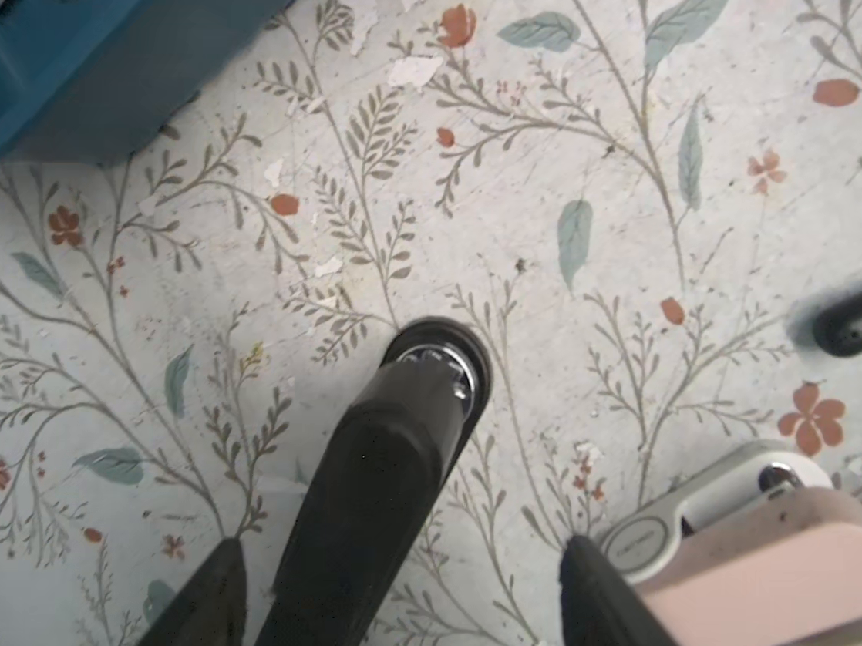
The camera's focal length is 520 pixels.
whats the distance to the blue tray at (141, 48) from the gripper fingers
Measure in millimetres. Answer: approx. 130 millimeters
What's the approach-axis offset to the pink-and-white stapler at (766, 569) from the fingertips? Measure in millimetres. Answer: approx. 19 millimeters
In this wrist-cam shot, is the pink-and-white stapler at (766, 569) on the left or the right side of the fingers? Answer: right
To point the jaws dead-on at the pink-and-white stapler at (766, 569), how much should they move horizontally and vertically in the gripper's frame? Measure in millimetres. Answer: right 89 millimeters / down 29 millimeters
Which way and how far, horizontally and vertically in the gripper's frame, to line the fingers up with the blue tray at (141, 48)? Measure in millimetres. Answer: left 65 millimeters / up 75 millimeters
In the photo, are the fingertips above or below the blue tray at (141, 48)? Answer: below
